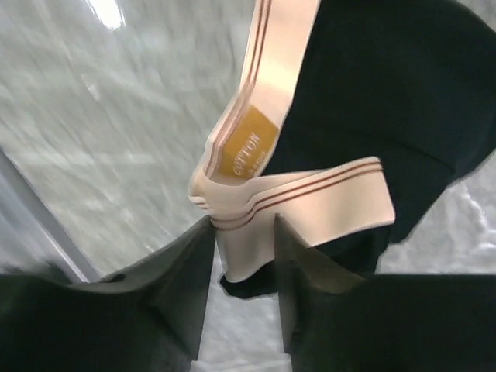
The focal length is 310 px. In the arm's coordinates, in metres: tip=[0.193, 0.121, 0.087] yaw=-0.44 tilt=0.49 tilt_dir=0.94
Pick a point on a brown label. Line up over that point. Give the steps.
Brown label: at (245, 150)
Spot straight below the gripper: (242, 220)
Offset right in the image ~ 0.003 m
Offset up in the image ~ 0.028 m
Image right, in the arm's axes = (cos(yaw), sin(yaw)) = (cos(-0.44), sin(-0.44)) = (0.905, -0.426)
Image up, in the arm's axes = (-sin(yaw), cos(yaw)) = (0.426, 0.905)
Move = offset right * image right + offset up * image up = 0.003 * (0.905, -0.426) + 0.028 * (0.426, 0.905) = (0.015, 0.024) m
New position = tip + move = (0.193, 0.121) + (0.015, 0.024) = (0.208, 0.145) m
Length of the move = sqrt(0.015**2 + 0.024**2) = 0.028 m
Already lined up (within 0.02 m)? 0.028 >= 0.02, so no
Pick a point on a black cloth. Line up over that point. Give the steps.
Black cloth: at (397, 87)
Spot straight below the gripper: (242, 220)
Offset right in the image ~ 0.103 m
Offset up in the image ~ 0.056 m
Image right, in the arm's axes = (cos(yaw), sin(yaw)) = (cos(-0.44), sin(-0.44)) = (0.905, -0.426)
Image up, in the arm's axes = (-sin(yaw), cos(yaw)) = (0.426, 0.905)
Move = offset right * image right + offset up * image up = 0.103 * (0.905, -0.426) + 0.056 * (0.426, 0.905) = (0.117, 0.007) m
New position = tip + move = (0.193, 0.121) + (0.117, 0.007) = (0.310, 0.128) m
Length of the move = sqrt(0.117**2 + 0.007**2) = 0.117 m
Already lined up (within 0.02 m)? 0.117 >= 0.02, so no
